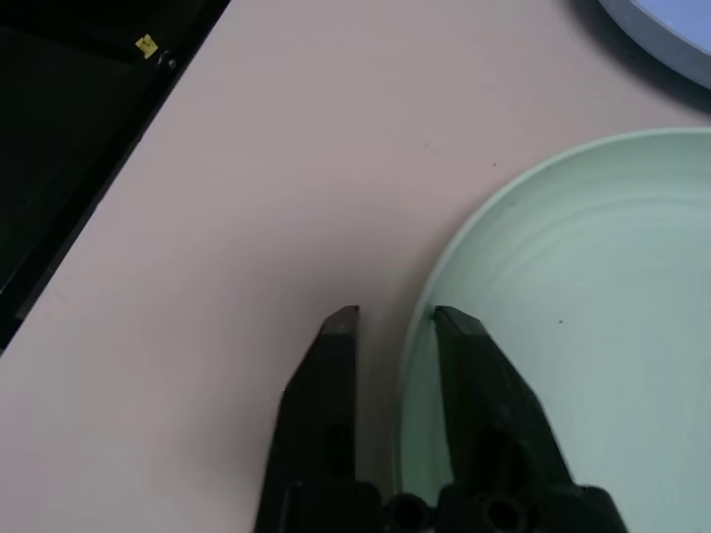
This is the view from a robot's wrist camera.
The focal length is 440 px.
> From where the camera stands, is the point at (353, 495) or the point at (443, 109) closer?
The point at (353, 495)
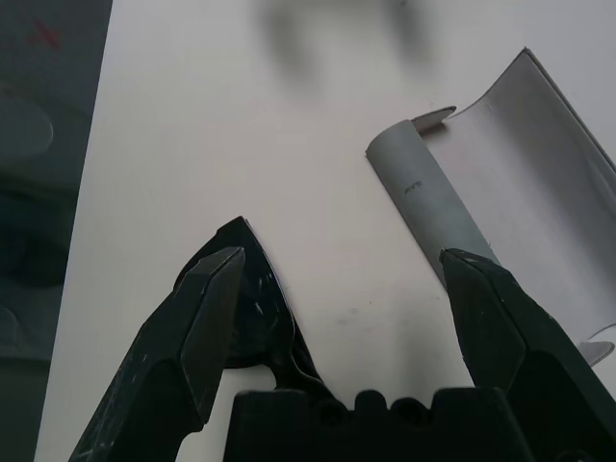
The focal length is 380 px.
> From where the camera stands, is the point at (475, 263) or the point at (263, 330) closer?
The point at (475, 263)
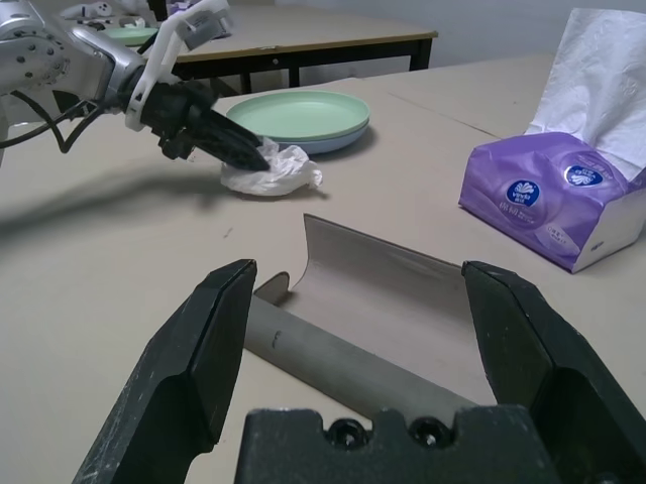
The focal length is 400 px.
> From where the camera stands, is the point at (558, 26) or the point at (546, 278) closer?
The point at (546, 278)
